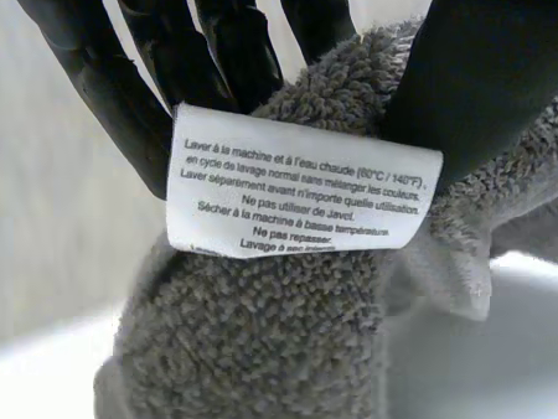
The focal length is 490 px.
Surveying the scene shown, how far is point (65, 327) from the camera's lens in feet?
1.881

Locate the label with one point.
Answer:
(301, 181)

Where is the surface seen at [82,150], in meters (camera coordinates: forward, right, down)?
(0.561, -0.225, -0.068)

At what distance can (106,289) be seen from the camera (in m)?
0.584

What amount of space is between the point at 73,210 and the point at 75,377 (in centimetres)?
19.1

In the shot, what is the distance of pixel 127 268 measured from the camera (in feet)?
1.938

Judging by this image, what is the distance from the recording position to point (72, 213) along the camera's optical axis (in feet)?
1.851

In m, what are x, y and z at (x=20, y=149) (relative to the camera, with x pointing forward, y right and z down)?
(0.541, -0.285, -0.067)

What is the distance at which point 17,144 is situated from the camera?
0.540 m

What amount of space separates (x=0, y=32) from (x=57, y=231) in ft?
0.732

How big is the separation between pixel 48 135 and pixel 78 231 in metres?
0.113

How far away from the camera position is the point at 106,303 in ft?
1.924

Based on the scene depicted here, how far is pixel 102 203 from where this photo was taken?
0.574 metres

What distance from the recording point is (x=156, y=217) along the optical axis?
597 millimetres
